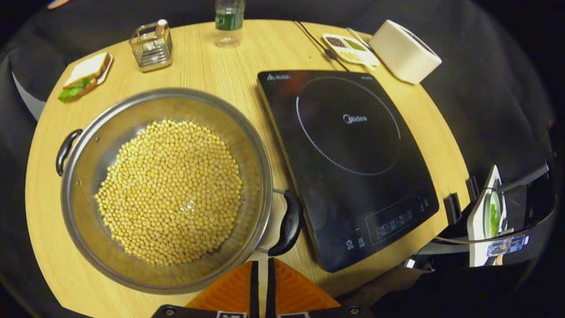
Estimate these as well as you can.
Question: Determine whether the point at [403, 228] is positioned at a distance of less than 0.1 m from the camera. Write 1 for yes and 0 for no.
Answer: 0

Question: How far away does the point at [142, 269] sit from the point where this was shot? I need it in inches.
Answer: 6.3 in

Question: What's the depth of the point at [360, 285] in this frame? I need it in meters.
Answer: 0.254 m

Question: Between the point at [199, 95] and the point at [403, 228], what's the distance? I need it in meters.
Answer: 0.378 m

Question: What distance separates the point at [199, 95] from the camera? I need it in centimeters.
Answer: 22.9 cm

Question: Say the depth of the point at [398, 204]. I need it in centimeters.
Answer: 27.6 cm

